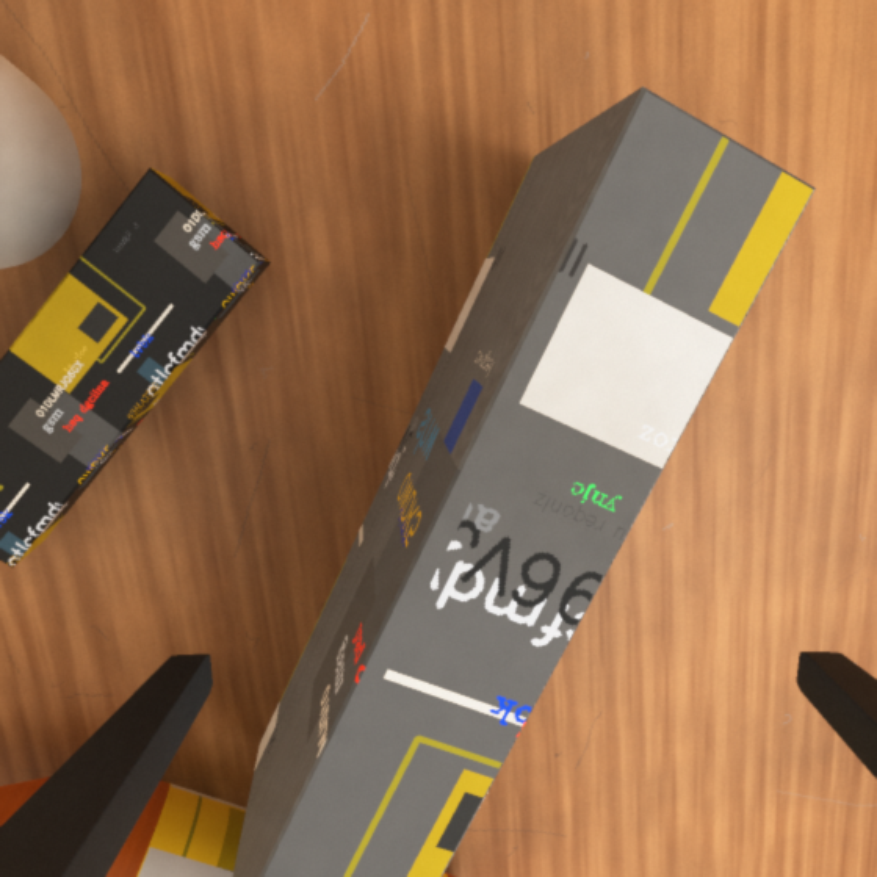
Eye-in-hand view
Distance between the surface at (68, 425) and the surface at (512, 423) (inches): 5.2 inches
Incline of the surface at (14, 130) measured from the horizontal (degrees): 86°
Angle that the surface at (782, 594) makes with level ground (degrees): 0°
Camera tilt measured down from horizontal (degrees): 75°
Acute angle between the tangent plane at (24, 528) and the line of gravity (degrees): 90°
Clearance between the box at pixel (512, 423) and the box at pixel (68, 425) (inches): 2.4 inches
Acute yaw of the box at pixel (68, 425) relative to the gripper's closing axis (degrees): 48°
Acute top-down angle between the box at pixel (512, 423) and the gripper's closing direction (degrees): 64°
